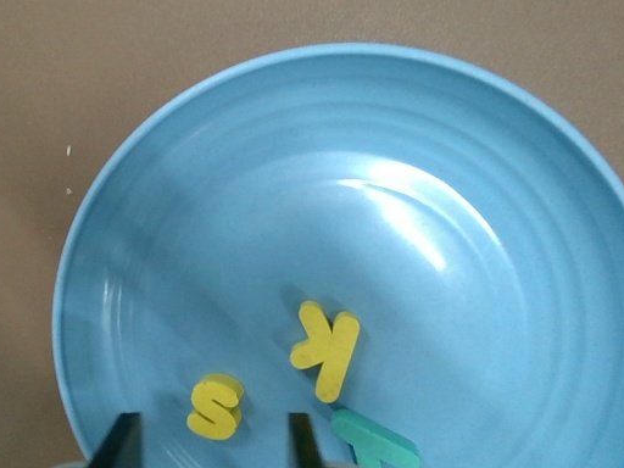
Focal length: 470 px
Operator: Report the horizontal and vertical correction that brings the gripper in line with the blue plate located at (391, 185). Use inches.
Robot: The sideways and vertical offset from the gripper's axis to the blue plate is 2.4 inches right and 3.4 inches up.
